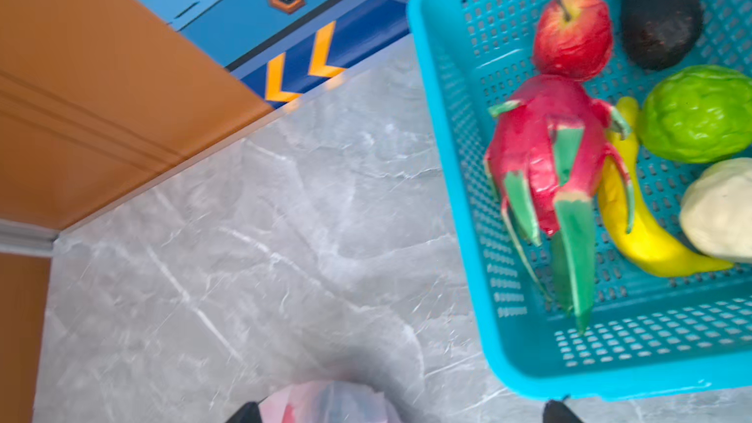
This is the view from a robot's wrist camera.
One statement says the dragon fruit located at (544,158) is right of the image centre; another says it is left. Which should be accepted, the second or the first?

The first.

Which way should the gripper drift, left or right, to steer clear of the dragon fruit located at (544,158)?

Left.

